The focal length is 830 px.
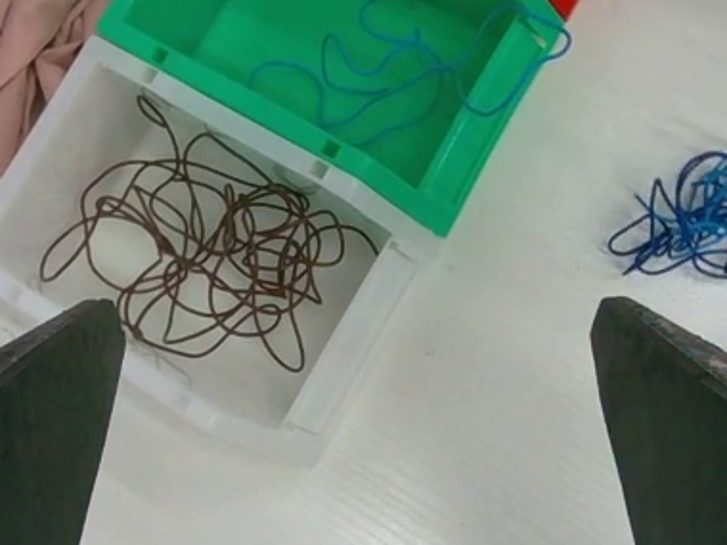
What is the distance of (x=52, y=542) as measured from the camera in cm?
11.9

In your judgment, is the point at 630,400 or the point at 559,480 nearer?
the point at 630,400

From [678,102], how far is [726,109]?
23 millimetres

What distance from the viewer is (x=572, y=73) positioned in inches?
16.39

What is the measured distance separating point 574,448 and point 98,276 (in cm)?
24.7

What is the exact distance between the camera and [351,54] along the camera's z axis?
1.408 feet

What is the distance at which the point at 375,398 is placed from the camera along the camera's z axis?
0.412 metres

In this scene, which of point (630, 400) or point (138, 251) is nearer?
point (630, 400)

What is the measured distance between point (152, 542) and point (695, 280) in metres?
0.295

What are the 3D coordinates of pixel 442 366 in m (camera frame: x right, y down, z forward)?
(0.039, 0.045, 0.410)

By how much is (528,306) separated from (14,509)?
0.327 m

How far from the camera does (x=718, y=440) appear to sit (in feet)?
0.322

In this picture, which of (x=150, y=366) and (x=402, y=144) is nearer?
(x=150, y=366)

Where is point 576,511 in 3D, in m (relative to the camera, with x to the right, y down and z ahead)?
(0.100, 0.111, 0.395)

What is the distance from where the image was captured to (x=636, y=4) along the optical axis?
41.6 cm

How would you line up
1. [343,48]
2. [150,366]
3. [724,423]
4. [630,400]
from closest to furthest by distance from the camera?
1. [724,423]
2. [630,400]
3. [150,366]
4. [343,48]

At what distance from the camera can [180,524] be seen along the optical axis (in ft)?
1.370

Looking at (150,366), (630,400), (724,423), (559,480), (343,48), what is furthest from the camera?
(343,48)

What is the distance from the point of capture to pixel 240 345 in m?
0.412

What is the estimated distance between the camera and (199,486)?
418 mm

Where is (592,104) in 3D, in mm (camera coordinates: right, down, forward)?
(116, -86, 414)

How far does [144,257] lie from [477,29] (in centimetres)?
20.6

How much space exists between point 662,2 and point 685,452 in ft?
1.196
